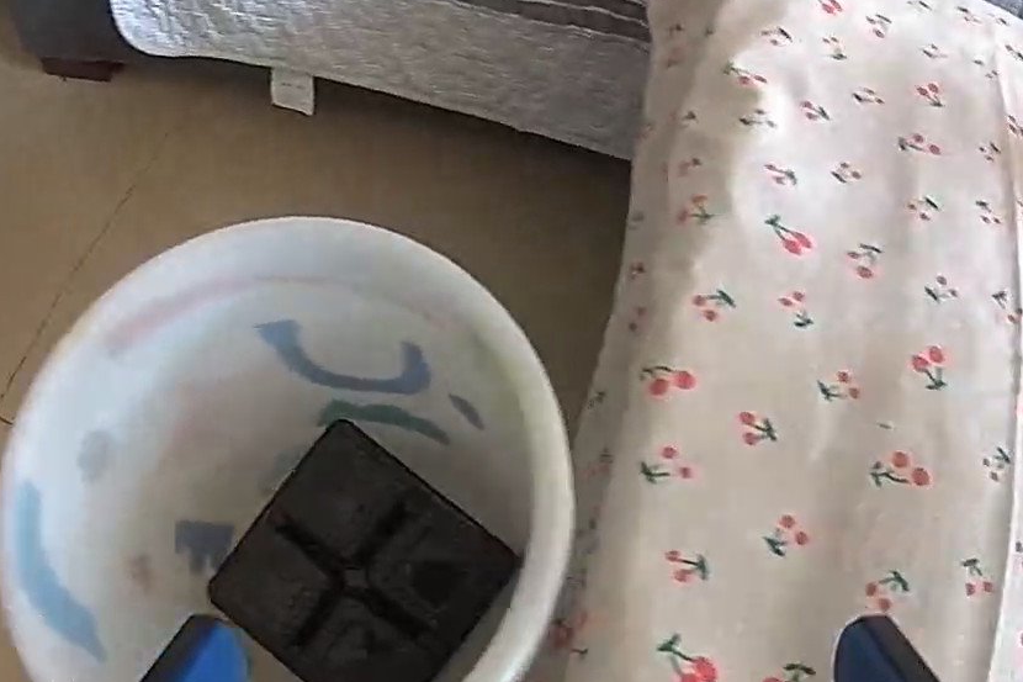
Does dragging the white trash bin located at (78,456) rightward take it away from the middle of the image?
No.

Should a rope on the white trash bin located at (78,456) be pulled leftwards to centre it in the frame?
No.

